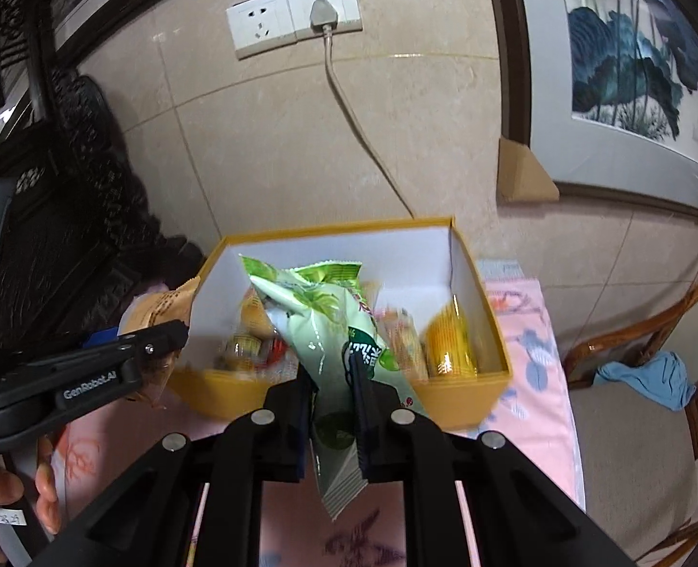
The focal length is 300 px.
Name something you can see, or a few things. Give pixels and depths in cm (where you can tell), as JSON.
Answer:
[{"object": "tan packet", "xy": [163, 308], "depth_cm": 15.3}, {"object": "green snack bag", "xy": [332, 327], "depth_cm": 10.3}, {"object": "wooden chair", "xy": [636, 404]}, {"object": "yellow-orange packet", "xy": [447, 346], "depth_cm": 27.4}, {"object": "pink patterned tablecloth", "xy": [529, 404], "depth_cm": 26.9}]

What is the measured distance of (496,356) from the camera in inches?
8.44

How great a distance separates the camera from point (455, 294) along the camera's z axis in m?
0.391

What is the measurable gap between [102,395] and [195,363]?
25.6cm

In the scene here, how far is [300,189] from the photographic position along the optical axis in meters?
0.432

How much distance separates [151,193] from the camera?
1.472ft

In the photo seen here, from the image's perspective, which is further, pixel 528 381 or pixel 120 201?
pixel 120 201

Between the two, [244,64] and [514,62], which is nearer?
[514,62]

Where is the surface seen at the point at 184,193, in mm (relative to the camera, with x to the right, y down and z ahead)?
(-286, -160, 447)

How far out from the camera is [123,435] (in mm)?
283

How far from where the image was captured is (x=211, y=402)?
0.260 m

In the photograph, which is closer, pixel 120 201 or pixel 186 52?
pixel 186 52

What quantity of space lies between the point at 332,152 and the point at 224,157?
16.9 cm

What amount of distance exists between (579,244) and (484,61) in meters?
0.360

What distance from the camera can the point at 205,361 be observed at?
332mm

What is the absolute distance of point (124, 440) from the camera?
0.277 metres

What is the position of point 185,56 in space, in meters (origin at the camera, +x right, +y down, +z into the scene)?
(-0.232, -0.334, 0.287)

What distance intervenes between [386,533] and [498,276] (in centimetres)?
39.6
